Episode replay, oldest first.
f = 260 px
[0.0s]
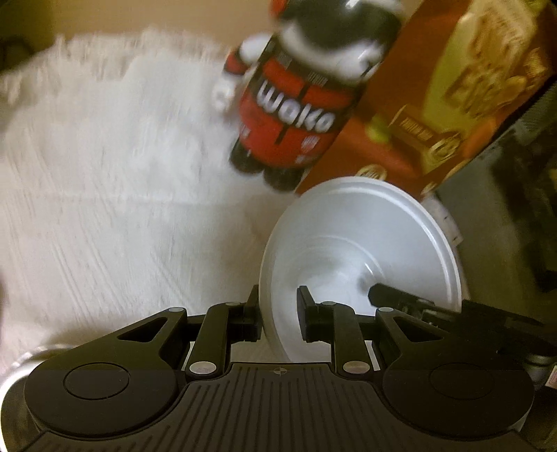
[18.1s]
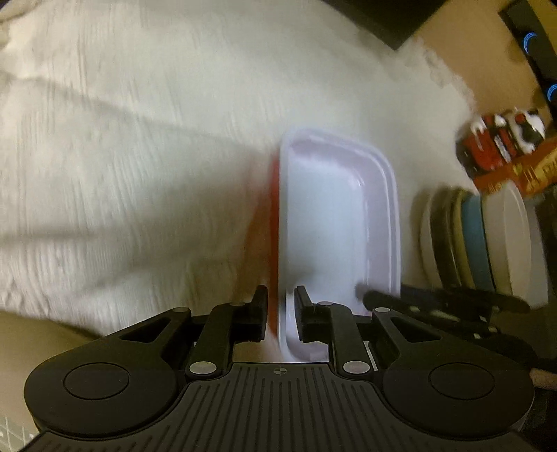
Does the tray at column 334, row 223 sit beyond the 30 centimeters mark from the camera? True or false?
False
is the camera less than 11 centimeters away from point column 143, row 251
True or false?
False
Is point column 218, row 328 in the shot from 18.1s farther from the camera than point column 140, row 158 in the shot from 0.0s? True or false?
False
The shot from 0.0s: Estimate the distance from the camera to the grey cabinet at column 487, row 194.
29.1 centimeters
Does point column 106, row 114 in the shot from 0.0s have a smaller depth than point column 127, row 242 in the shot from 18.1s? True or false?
False
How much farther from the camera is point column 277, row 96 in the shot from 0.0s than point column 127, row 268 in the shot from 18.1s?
3.6 centimeters
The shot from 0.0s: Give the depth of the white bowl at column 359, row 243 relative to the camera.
19.1 centimeters
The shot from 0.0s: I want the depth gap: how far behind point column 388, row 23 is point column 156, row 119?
12.2 centimeters
